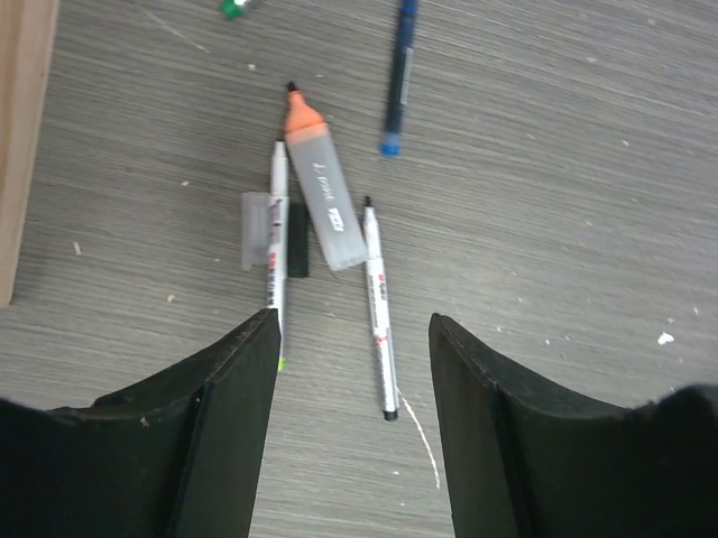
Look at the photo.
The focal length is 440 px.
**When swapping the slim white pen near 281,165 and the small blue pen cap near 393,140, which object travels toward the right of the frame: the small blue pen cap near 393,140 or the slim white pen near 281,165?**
the slim white pen

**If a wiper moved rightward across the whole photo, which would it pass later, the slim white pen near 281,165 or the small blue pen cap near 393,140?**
the small blue pen cap

